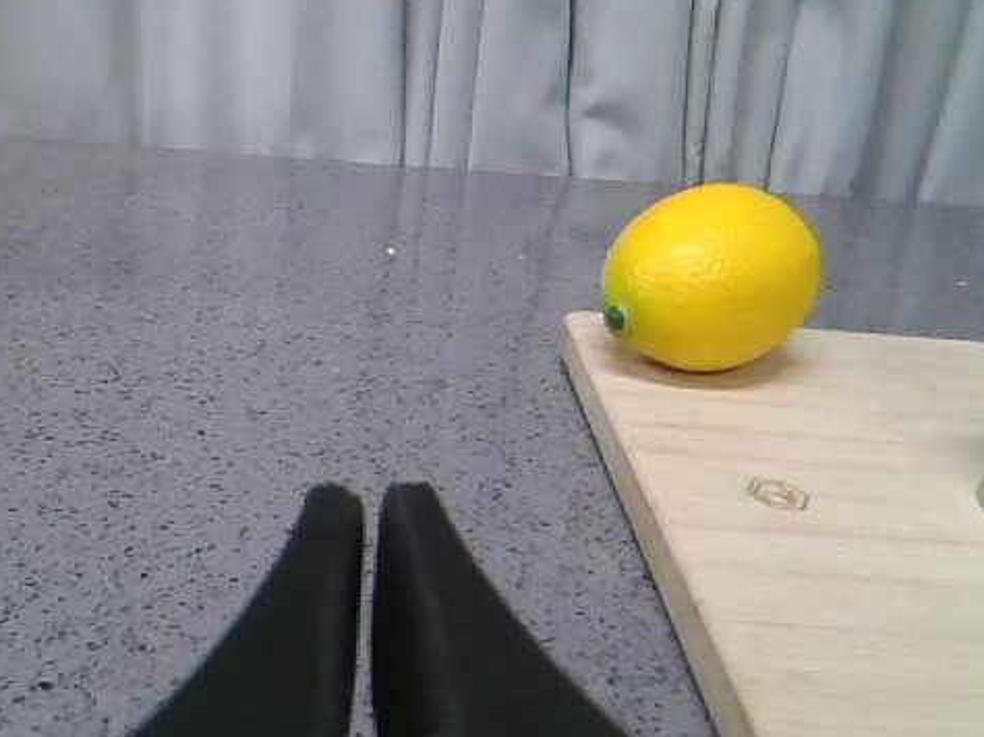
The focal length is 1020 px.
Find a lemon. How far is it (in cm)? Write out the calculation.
Location: (711, 276)
Endpoints: (603, 276), (819, 276)
Apparent size = 819 − 603 = 216 px
True size ≈ 7.6 cm
Depth = focal length × true size / apparent size = 1020 × 7.6 / 216 = 35.9 cm
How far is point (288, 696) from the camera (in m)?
0.071
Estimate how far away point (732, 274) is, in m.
0.351
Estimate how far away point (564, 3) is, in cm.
71.7
